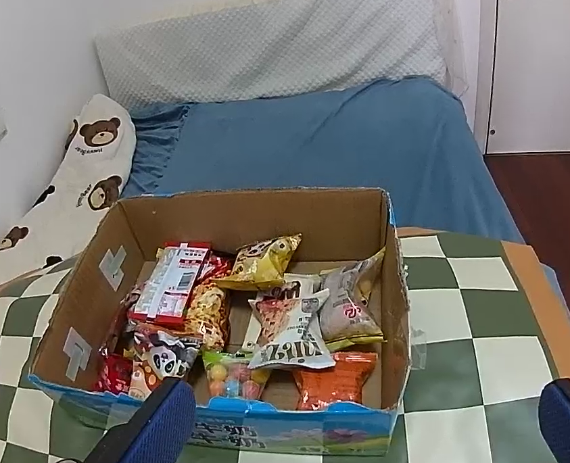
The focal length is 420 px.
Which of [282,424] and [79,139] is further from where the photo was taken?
[79,139]

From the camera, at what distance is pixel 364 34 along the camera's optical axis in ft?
5.10

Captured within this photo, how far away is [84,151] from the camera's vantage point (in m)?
1.44

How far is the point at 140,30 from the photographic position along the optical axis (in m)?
1.63

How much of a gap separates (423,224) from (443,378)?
65.1 cm

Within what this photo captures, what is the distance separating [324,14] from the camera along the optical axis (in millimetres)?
1525

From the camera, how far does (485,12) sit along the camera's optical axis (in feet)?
4.84

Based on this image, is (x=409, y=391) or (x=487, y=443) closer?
(x=487, y=443)

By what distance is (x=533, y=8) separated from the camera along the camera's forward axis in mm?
1408

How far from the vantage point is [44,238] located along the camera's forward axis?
3.853 ft

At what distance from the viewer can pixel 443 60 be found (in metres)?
1.60

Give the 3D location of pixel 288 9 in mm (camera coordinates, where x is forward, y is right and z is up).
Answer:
(1530, -22, 897)

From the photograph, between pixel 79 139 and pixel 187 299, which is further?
pixel 79 139

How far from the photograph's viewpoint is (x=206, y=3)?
62.29 inches

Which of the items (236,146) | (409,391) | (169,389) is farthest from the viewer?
(236,146)

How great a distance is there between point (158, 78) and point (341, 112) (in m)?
0.87

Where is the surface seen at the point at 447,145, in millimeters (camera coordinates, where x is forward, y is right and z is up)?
(1194, 490, 271)

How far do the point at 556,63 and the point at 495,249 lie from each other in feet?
5.38

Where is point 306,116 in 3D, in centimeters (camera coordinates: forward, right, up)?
(152.5, 7.1, 42.9)

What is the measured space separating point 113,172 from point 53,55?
62.2 centimetres

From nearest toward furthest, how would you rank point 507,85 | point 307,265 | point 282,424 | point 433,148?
point 282,424
point 307,265
point 433,148
point 507,85

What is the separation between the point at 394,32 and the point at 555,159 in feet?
3.64

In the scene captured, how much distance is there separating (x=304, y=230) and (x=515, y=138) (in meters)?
1.85
